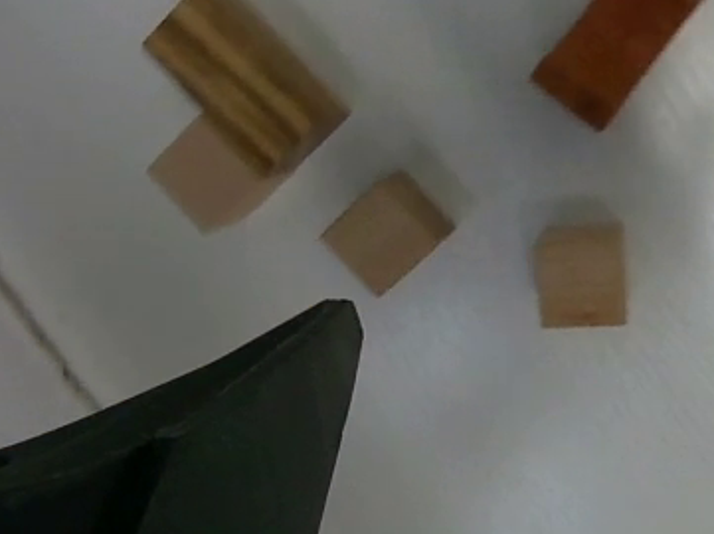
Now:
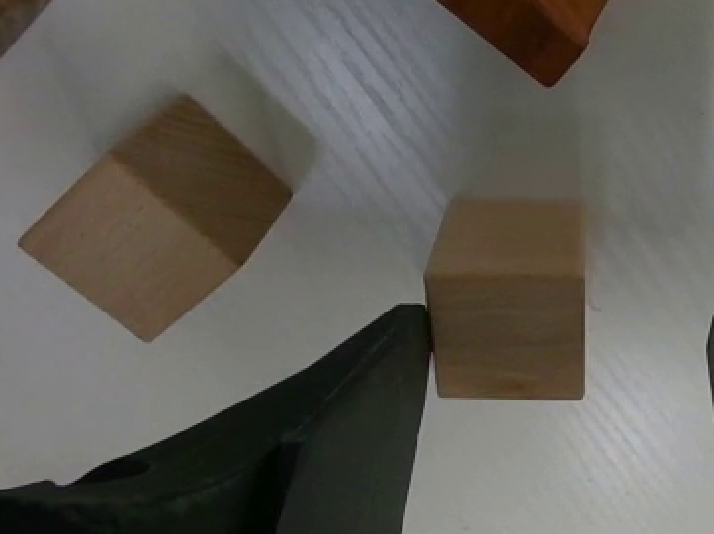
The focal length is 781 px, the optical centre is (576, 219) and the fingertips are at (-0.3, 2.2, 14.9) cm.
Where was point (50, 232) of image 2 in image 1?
[336, 230]
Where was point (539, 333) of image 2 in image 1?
[600, 278]
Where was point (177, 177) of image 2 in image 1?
[405, 200]
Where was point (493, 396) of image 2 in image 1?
[574, 324]
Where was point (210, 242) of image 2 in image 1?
[424, 228]
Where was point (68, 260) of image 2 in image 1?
[343, 246]
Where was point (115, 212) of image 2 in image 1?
[373, 216]
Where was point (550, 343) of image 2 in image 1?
[606, 284]
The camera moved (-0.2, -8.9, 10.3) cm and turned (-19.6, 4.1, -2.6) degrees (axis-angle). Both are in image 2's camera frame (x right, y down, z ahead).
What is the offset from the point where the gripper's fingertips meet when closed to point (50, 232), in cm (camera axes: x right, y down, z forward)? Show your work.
In image 1: (336, 230)
Lens distortion: small
Without the rotation = (336, 230) rotated by (19.6, -4.1, 2.6) degrees = (263, -64)
Shift in y = -64 - 232 = -296 px
Pixels from centre = -64 - 219 = -283 px
Depth = (focal length * move down - pixels from centre * move ahead) / shift = (781 * (-8.9) - (-283) * 10.3) / (-296) = (-6950.9 - (-2914.9)) / (-296) = -4036 / (-296) = 13.6 cm
Right of the camera = (x - centre x) * depth / focal length = (50 - 576) * 13.6 / 781 = -9.2 cm
Down from the camera = (y - centre y) * depth / focal length = (232 - 219) * 13.6 / 781 = 0.2 cm
From the fingertips = (right, down, depth) - fingertips = (-9.2, 0.2, 13.6) - (-0.3, 2.2, 14.9) = (-8.9, -2.0, -1.3) cm
Is that point where the fingertips would close? no
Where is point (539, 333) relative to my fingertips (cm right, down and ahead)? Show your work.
In image 1: (600, 278)
Lens distortion: small
Without the rotation = (600, 278) rotated by (19.6, -4.1, 2.6) degrees = (547, 5)
Shift in y = 5 - 333 = -328 px
Pixels from centre = 5 - 219 = -214 px
Depth = (focal length * move down - pixels from centre * move ahead) / shift = (781 * (-8.9) - (-214) * 10.3) / (-328) = (-6950.9 - (-2204.2)) / (-328) = -4746.7 / (-328) = 14.5 cm
Right of the camera = (x - centre x) * depth / focal length = (539 - 576) * 14.5 / 781 = -0.7 cm
Down from the camera = (y - centre y) * depth / focal length = (333 - 219) * 14.5 / 781 = 2.1 cm
From the fingertips = (right, down, depth) - fingertips = (-0.7, 2.1, 14.5) - (-0.3, 2.2, 14.9) = (-0.4, -0.1, -0.4) cm
Is that point where the fingertips would close? yes
